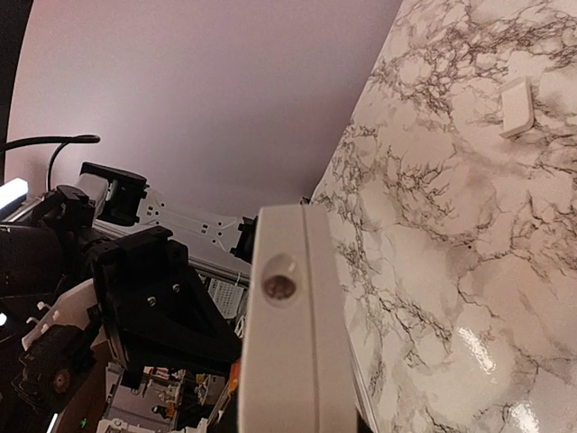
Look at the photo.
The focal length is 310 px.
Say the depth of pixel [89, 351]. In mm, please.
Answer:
Somewhere near 149 millimeters.
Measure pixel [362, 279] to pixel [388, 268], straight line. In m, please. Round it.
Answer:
Around 0.05 meters, point to point.
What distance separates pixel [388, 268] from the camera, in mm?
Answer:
Depth: 349 millimeters.
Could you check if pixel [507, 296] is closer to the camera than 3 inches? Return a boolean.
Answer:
False
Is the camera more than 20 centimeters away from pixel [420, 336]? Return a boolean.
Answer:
True
